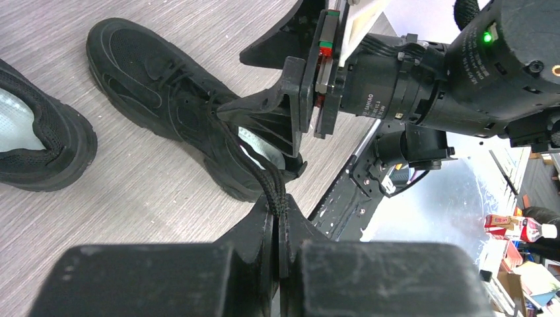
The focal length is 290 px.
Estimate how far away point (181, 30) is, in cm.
38.7
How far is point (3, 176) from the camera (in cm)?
21.6
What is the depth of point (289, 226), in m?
0.091
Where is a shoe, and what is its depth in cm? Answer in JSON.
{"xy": [160, 89], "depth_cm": 29.9}
